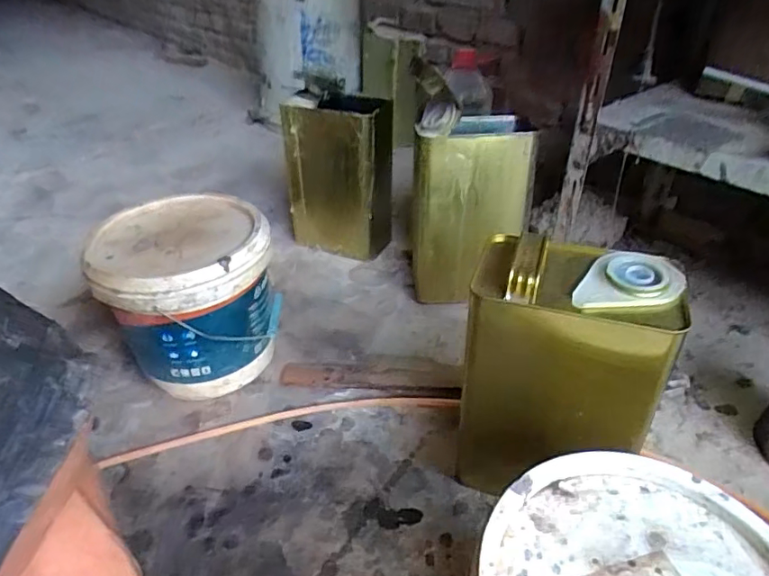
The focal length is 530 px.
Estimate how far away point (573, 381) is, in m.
0.47
